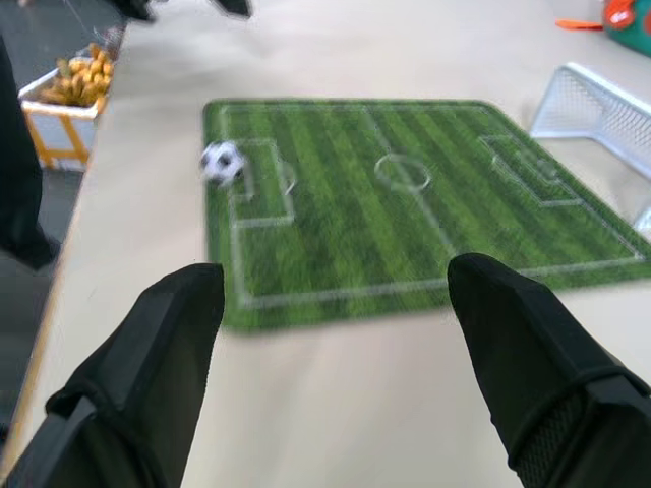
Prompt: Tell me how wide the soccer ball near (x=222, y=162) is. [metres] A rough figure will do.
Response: 0.02 metres.

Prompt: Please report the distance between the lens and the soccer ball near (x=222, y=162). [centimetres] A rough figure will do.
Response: 21 centimetres.

